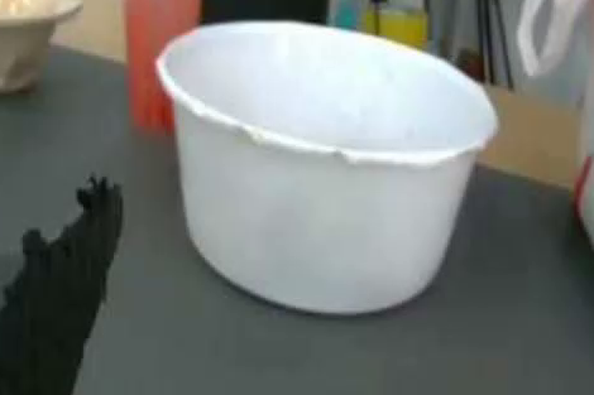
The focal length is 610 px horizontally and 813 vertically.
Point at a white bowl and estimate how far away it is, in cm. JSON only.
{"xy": [327, 208], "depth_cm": 34.8}
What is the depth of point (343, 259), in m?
0.36
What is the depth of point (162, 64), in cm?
40.2
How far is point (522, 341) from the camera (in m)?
0.40
